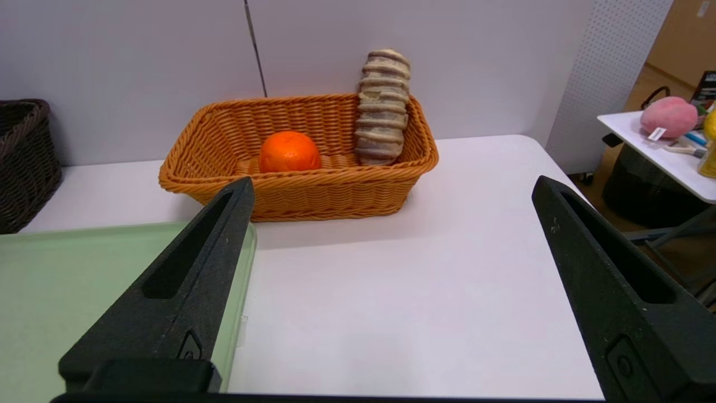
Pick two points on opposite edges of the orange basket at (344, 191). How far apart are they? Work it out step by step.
Physical size ≈ 29.1 cm
Edge pixels: (162, 165), (436, 151)
Size in the image = √((436 - 162)² + (165 - 151)²) = 274 px
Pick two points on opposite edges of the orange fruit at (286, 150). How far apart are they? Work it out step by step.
Physical size ≈ 6.6 cm
Edge pixels: (259, 152), (317, 149)
Size in the image = √((317 - 259)² + (152 - 149)²) = 58 px
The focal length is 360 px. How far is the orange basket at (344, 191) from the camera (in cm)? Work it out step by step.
Depth = focal length × physical size / size in the image = 360 × 29.1 / 274 = 38.2 cm
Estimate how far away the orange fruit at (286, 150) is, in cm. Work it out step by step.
Depth = focal length × physical size / size in the image = 360 × 6.6 / 58 = 41.0 cm
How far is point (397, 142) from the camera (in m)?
0.458
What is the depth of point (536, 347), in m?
0.306
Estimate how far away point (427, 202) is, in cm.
45.7
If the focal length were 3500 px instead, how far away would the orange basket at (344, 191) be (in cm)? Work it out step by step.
Depth = focal length × physical size / size in the image = 3500 × 29.1 / 274 = 371.7 cm
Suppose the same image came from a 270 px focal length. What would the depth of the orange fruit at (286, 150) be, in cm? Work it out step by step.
Depth = focal length × physical size / size in the image = 270 × 6.6 / 58 = 30.7 cm
